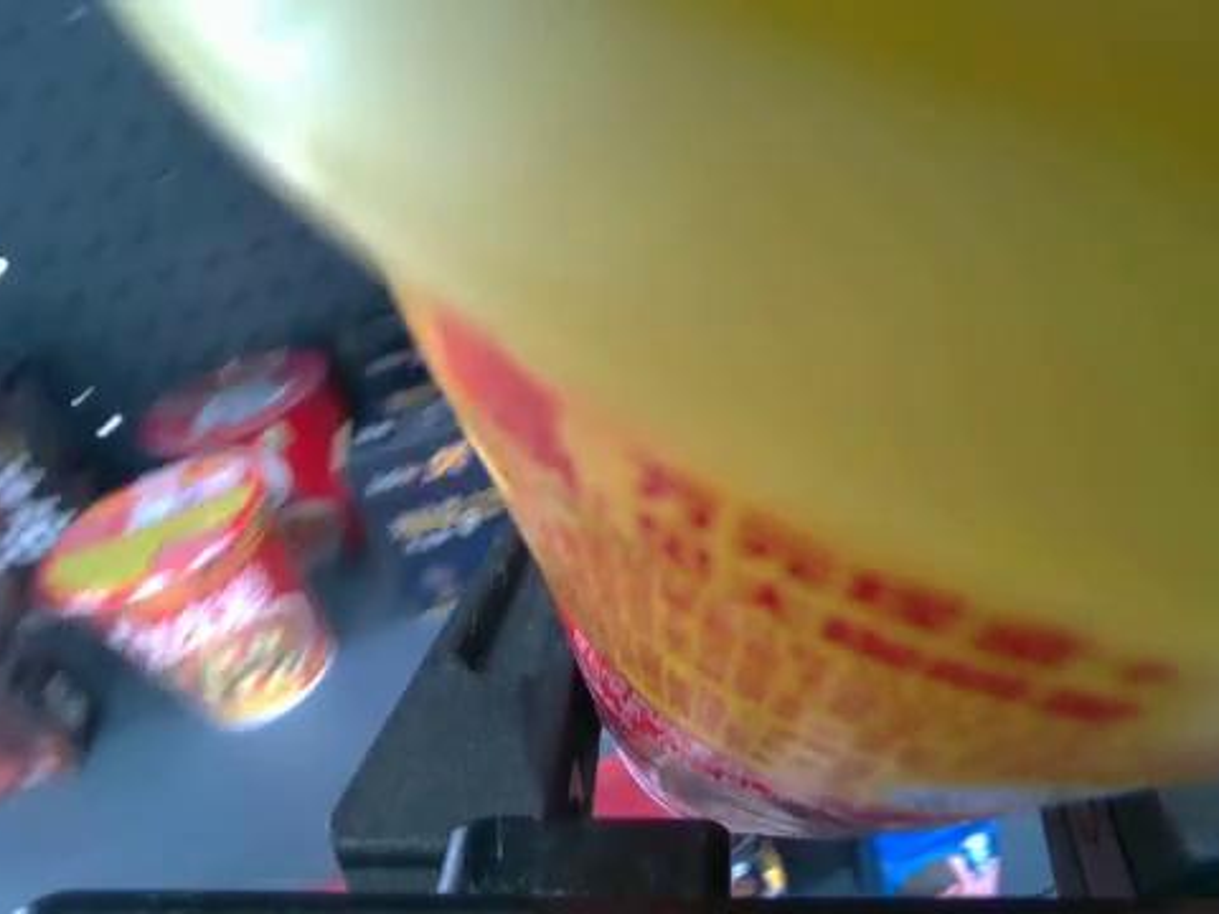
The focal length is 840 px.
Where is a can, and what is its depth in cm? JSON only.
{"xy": [168, 569], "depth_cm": 33.5}
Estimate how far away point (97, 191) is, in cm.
42.1
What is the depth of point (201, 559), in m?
0.338
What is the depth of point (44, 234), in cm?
42.1
